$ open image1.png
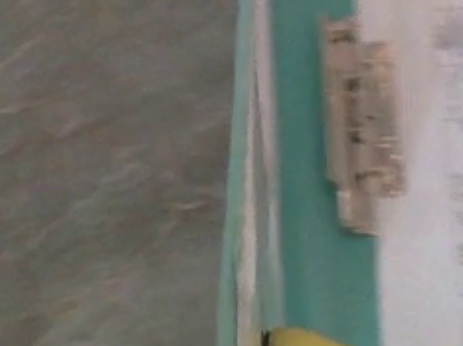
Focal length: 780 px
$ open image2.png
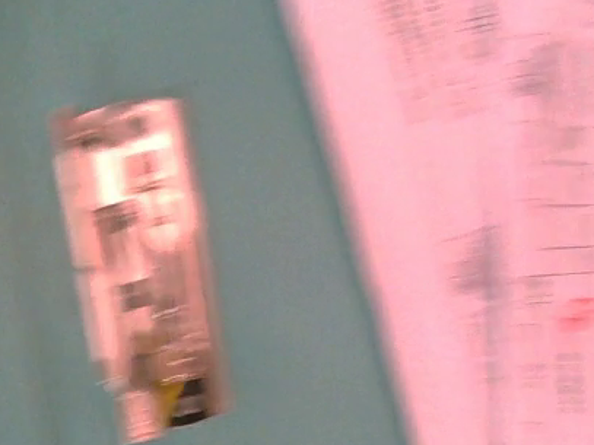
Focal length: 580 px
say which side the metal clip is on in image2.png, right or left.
left
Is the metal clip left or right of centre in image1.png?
right
